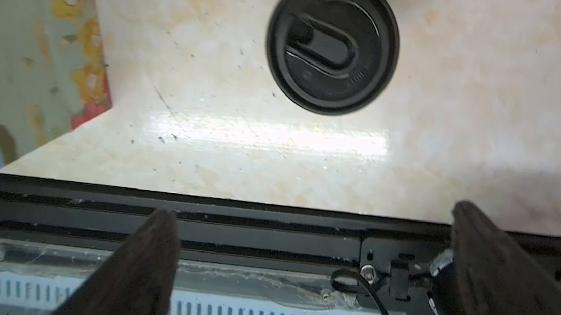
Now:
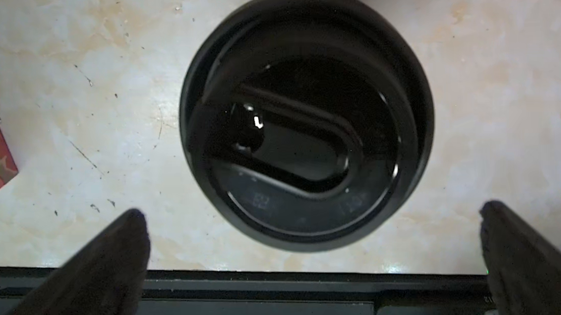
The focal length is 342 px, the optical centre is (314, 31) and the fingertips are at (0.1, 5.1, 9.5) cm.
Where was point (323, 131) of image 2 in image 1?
[342, 37]
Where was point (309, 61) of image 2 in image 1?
[337, 4]
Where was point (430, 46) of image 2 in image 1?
[409, 40]
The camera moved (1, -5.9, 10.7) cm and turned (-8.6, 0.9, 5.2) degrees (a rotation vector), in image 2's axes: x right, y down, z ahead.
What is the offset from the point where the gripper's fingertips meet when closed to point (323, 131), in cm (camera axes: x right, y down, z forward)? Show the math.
In image 1: (342, 37)
Lens distortion: small
Corrected for the turn = (342, 37) rotated by (8.6, -0.9, -5.2) degrees = (335, -17)
Shift in y = -17 - 131 = -148 px
Pixels from centre = -17 - 31 = -48 px
Depth = (focal length × move down - pixels from centre × move ahead) / shift = (342 × (-5.9) - (-48) × 10.7) / (-148) = (-2017.8 - (-513.6)) / (-148) = -1504.2 / (-148) = 10.2 cm
Right of the camera ≈ 0.3 cm
Down from the camera ≈ 2.8 cm
Offset = (right, down, depth) - fingertips = (0.3, 2.8, 10.2) - (0.1, 5.1, 9.5) = (0.2, -2.3, 0.7) cm
If I closed now, would that point be between the fingertips? no
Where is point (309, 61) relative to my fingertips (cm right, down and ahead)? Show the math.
In image 1: (337, 4)
Lens distortion: small, but non-square pixels can throw off triangulation
Depth ≈ 10.3 cm
Right of the camera = (x - centre x) × depth / focal length = (309 - 314) × 10.3 / 342 = -0.2 cm
Down from the camera = (y - centre y) × depth / focal length = (61 - 31) × 10.3 / 342 = 0.9 cm
Offset = (right, down, depth) - fingertips = (-0.2, 0.9, 10.3) - (0.1, 5.1, 9.5) = (-0.3, -4.2, 0.8) cm
If I closed now, would that point be between the fingertips? no
